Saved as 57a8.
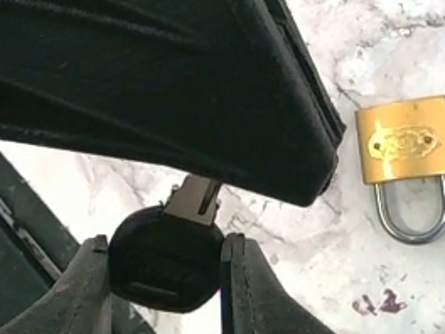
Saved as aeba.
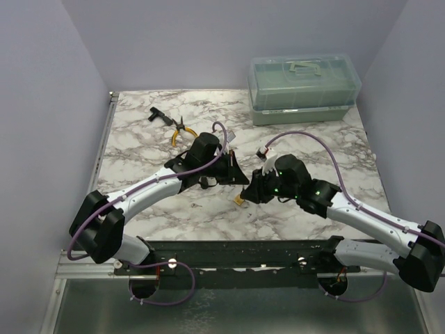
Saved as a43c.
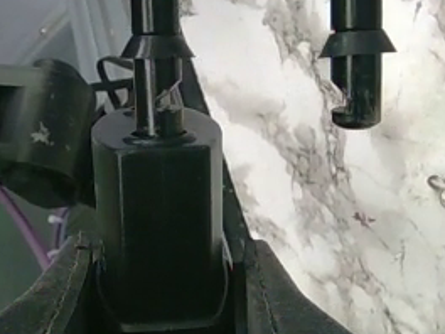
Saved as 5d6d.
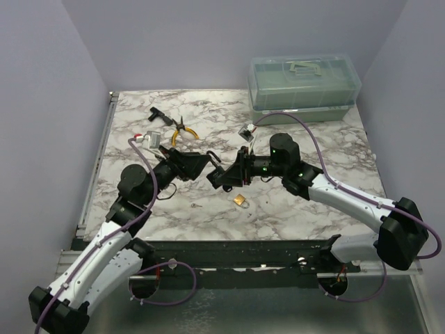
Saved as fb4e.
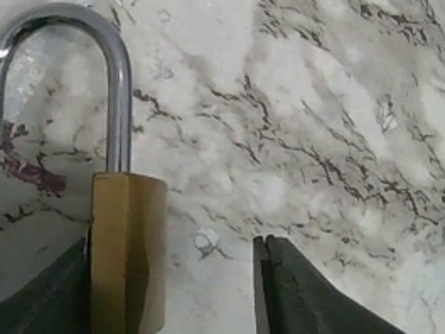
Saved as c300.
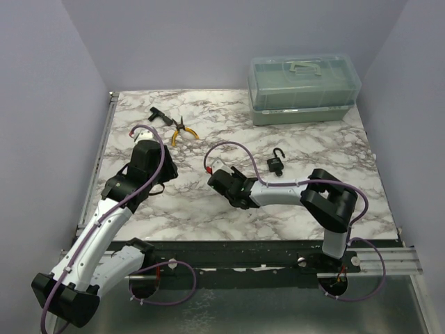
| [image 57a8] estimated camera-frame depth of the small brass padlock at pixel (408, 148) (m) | 0.263 |
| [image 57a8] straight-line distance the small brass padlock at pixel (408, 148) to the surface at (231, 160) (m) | 0.161 |
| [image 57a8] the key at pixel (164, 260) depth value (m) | 0.140 |
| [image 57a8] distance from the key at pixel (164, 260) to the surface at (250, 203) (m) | 0.168 |
